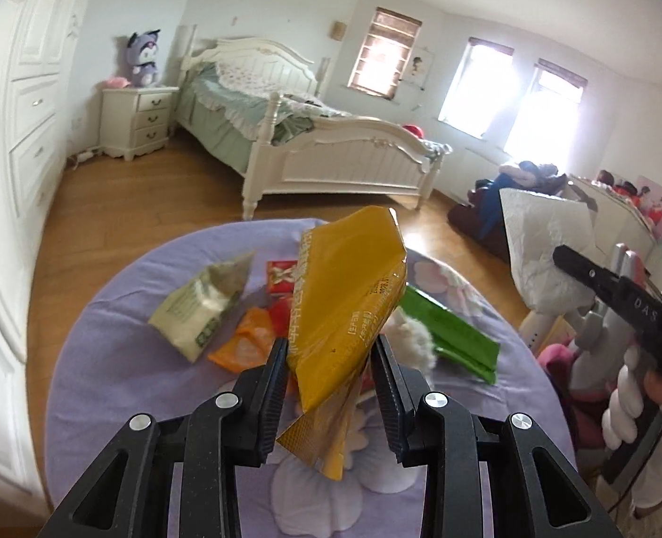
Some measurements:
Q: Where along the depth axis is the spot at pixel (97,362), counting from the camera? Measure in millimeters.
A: Somewhere near 165 mm.
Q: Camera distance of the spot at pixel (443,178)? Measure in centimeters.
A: 337 cm or so.
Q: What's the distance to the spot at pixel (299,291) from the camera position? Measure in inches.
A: The camera is 4 in from the spot at pixel (299,291).
